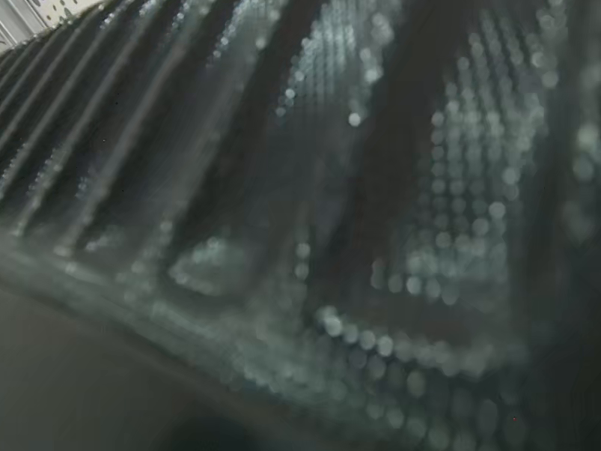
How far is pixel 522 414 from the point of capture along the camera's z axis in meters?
0.061

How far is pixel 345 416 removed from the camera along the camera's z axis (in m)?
0.073

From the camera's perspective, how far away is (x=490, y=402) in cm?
6.4

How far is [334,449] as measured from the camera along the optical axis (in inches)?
2.76

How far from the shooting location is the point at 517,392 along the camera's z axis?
6.2 cm
